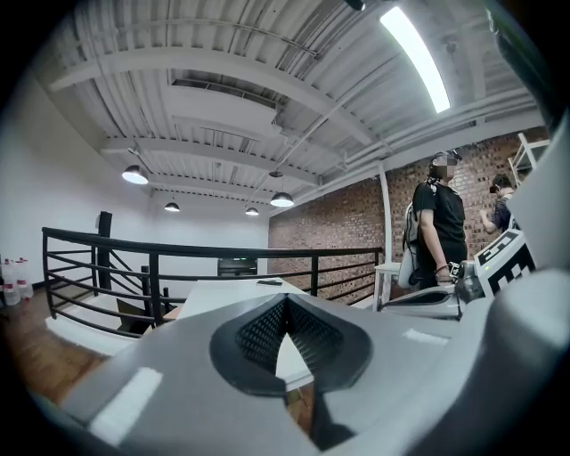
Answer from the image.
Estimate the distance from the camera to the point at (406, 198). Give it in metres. 1.77 m
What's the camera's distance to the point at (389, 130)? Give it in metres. 1.73 m
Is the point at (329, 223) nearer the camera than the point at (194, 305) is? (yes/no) No
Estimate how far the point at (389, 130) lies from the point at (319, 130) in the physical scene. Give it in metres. 1.31 m
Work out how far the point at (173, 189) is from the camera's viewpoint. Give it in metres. 4.34 m
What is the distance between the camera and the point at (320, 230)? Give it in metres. 3.61 m
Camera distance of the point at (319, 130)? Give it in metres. 2.03 m
